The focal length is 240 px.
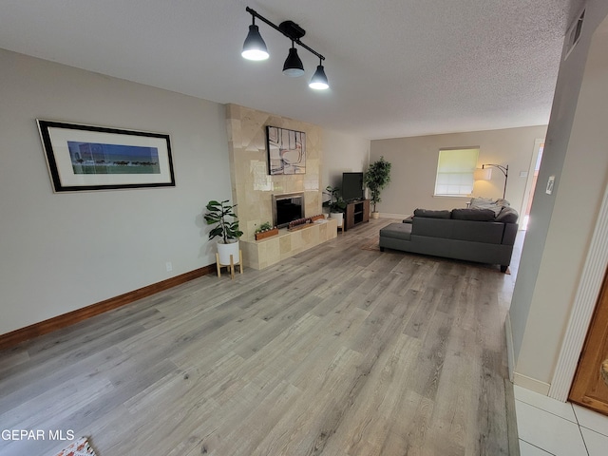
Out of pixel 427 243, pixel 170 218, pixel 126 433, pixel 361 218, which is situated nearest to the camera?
pixel 126 433

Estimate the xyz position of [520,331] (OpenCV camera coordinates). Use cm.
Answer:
(154, 74, 173)

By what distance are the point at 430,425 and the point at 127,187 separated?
131 inches

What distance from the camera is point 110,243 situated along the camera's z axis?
8.49 ft

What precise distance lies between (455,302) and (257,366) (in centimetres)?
224

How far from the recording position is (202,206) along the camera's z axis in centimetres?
339

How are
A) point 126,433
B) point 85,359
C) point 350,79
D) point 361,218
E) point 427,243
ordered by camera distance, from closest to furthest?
point 126,433
point 85,359
point 350,79
point 427,243
point 361,218

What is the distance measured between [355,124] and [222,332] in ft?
14.8

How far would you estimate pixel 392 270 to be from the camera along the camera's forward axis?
11.9 ft

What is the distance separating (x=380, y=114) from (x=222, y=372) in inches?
164

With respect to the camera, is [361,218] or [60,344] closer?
[60,344]

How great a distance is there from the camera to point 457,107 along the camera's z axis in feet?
12.0

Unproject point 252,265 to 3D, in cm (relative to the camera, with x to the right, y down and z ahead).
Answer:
(-81, 58, 378)

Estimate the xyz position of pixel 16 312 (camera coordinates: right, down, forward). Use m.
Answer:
(-2.52, 0.74, 2.13)

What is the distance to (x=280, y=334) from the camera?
221cm

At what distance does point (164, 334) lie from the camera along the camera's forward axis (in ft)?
7.34

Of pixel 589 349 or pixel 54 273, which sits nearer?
pixel 589 349

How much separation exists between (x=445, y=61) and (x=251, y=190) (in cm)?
286

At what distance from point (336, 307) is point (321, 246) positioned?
227 centimetres

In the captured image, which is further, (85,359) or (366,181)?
(366,181)

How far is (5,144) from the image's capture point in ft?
6.45

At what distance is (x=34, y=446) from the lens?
135cm

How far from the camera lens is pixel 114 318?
2.51 m
